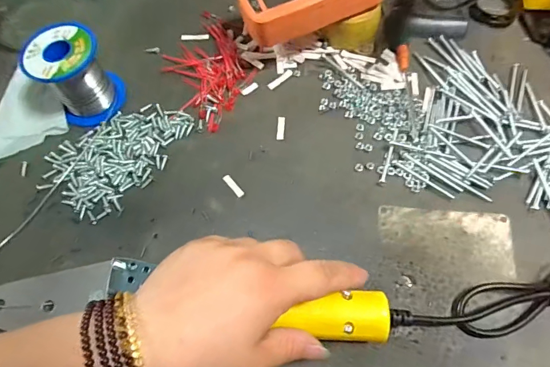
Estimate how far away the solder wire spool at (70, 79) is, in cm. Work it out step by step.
Endpoints: (38, 31), (115, 115)
Real size ≈ 10.2 cm
Size in pixels = sqrt((115 - 38)^2 + (115 - 31)^2) = 114 px
Focal length ≈ 380 px
Distance = focal length * real size / size in pixels = 380 * 10.2 / 114 = 34.0 cm
